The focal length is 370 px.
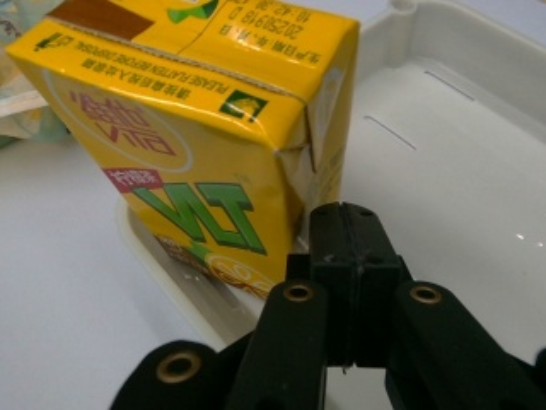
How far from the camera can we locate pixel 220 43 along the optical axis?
3.31 inches

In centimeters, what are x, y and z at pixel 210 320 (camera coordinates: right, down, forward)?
(-2.1, 3.9, 12.8)

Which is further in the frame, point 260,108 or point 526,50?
point 526,50

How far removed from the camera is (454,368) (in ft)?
0.16

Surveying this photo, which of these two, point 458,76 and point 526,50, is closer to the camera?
point 526,50

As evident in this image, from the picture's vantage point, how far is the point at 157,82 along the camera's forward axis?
8.0 centimetres

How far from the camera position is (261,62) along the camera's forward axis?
0.265 feet

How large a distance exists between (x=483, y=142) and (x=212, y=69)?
0.17 meters

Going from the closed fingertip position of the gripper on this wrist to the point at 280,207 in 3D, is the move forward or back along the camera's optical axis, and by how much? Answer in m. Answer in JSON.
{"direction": "back", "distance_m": 0.022}

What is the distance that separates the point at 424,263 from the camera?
6.39 inches

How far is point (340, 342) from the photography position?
76mm

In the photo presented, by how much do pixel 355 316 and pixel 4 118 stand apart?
177 mm

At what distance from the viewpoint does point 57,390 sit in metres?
0.15

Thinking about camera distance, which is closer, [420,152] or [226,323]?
[226,323]

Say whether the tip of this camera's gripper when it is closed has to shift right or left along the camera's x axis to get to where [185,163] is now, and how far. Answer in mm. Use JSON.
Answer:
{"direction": "left", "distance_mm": 39}

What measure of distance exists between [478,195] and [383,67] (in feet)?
0.33

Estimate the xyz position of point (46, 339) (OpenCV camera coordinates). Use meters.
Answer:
(-0.093, 0.055, 0.160)

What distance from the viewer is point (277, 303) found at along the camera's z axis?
6.7 cm

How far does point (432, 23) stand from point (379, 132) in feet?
0.25

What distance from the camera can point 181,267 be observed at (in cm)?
15.5

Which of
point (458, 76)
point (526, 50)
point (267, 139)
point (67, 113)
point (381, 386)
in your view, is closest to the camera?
point (267, 139)

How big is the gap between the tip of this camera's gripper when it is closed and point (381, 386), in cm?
7.4

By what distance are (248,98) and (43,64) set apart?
1.82 inches

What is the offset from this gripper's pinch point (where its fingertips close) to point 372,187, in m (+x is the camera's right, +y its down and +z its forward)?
(0.033, -0.015, 0.073)

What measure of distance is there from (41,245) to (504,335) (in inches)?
8.24

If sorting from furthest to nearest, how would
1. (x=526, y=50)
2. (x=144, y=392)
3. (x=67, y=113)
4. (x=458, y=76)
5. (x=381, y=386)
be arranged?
(x=458, y=76) → (x=526, y=50) → (x=381, y=386) → (x=67, y=113) → (x=144, y=392)

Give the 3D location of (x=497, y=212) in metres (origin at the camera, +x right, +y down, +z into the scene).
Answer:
(0.109, 0.004, 0.172)
